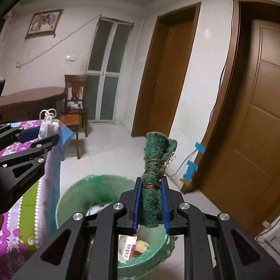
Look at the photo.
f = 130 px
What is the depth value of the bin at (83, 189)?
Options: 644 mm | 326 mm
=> 326 mm
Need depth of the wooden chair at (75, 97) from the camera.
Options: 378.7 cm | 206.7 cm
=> 206.7 cm
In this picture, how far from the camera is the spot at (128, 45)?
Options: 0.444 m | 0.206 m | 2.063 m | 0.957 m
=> 2.063 m
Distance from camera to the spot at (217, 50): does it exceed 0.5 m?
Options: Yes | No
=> Yes
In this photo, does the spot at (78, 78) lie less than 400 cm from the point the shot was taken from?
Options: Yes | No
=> Yes
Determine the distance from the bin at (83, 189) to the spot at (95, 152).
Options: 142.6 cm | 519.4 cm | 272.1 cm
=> 142.6 cm
